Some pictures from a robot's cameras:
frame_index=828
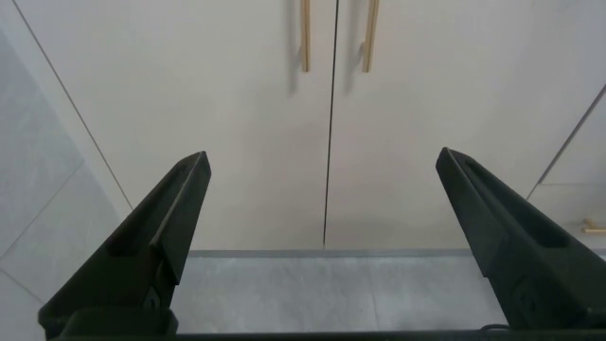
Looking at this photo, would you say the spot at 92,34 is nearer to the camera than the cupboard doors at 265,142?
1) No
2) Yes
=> 2) Yes
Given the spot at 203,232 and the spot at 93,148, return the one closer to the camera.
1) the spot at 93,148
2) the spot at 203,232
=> 1) the spot at 93,148
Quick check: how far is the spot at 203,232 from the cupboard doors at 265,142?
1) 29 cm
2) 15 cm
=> 1) 29 cm
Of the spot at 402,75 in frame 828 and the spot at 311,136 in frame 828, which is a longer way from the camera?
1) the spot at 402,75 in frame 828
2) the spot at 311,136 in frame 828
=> 2) the spot at 311,136 in frame 828
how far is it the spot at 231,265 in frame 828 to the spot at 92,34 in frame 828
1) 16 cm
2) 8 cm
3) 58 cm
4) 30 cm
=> 3) 58 cm
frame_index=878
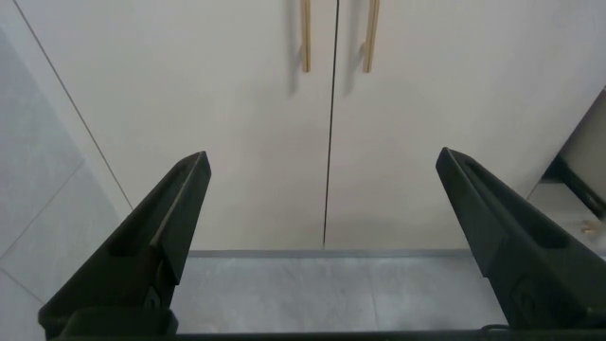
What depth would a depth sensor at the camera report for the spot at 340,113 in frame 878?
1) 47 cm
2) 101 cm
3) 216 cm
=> 1) 47 cm
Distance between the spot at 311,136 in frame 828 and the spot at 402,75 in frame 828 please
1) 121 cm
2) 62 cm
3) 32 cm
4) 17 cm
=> 4) 17 cm
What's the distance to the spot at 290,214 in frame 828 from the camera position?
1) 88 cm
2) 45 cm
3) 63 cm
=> 3) 63 cm
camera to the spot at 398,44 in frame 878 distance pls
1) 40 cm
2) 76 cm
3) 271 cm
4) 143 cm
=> 1) 40 cm
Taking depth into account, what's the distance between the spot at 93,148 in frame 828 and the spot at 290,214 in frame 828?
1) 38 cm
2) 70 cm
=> 1) 38 cm
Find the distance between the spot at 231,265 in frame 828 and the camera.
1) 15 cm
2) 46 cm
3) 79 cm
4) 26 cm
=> 3) 79 cm
